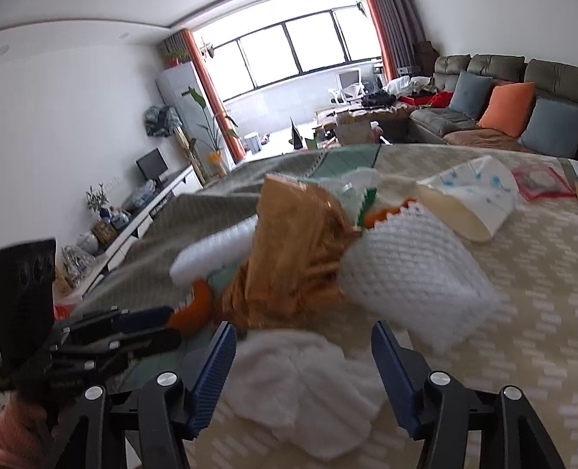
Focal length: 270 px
1. Between the spot at (255, 78) and the spot at (282, 358), which is further from where the shot was taken?
spot at (255, 78)
2. Is it the case that the spot at (273, 135) is closer to the camera than the spot at (267, 462)? Return a boolean.
False
3. What's the distance to the spot at (388, 38) from the camera position, in feet? Number only.
8.5
4. Compute the norm of the vector from the spot at (282, 358) to the spot at (255, 78). In feet, please. Number only.
16.9
5. Depth check: which is nearer the camera, the spot at (178, 403) or the spot at (218, 78)?
spot at (178, 403)
6. Next, the distance between the spot at (218, 78) and the spot at (178, 403). In feet, please. Number only.
17.1
